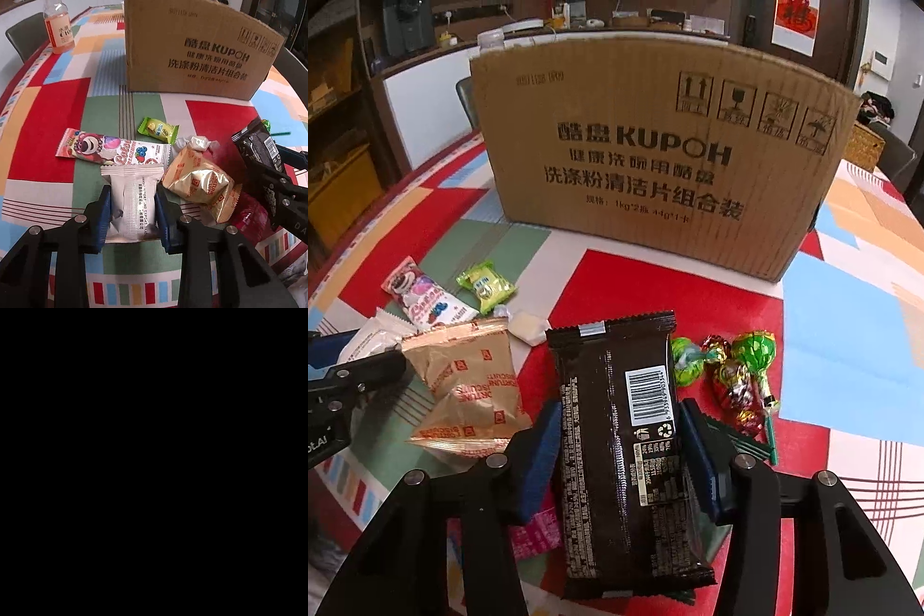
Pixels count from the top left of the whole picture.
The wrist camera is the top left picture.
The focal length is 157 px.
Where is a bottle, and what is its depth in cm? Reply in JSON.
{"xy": [59, 28], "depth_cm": 25.4}
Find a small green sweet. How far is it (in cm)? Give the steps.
Pixel: (157, 129)
Edge pixels: (139, 124), (177, 135)
Apparent size = sqrt((177 - 139)^2 + (135 - 124)^2) = 40 px
True size ≈ 4.5 cm
Distance from the camera = focal length * true size / apparent size = 157 * 4.5 / 40 = 17.7 cm
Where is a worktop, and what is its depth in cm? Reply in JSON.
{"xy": [37, 140], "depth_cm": 18.1}
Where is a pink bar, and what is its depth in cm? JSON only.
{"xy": [108, 149], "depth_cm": 16.2}
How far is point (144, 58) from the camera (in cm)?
16.7
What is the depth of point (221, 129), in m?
0.191
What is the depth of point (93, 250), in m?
0.062
